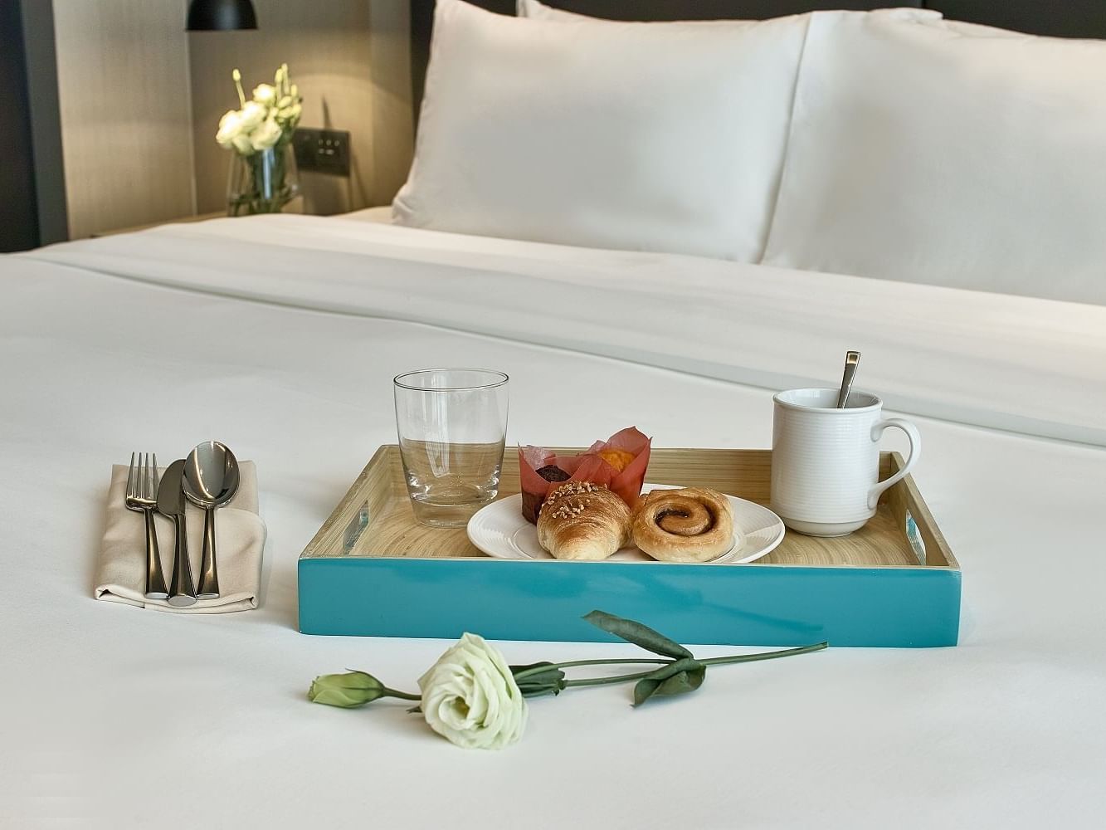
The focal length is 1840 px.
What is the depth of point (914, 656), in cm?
105.9
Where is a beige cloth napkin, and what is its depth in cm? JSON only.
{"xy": [228, 548], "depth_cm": 118.4}
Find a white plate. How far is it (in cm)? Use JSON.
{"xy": [523, 534], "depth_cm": 116.6}
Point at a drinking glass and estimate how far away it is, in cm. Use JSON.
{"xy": [451, 441], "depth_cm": 120.8}
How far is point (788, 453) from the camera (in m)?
1.187
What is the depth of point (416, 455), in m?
1.208
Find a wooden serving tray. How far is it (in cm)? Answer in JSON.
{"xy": [661, 596], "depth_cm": 106.7}
